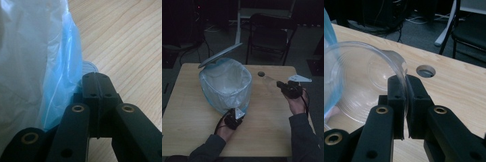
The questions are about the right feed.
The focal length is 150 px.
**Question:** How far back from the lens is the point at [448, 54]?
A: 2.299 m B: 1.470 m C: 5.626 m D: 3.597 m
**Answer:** B

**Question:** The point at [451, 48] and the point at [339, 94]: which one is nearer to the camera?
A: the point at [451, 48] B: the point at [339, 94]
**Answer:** B

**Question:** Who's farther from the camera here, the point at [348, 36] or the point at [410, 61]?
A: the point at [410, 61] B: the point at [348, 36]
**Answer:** B

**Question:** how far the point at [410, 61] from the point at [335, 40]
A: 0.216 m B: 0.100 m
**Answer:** A

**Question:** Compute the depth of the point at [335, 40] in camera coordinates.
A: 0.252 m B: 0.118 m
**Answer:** A

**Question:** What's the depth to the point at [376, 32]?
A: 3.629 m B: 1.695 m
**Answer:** B

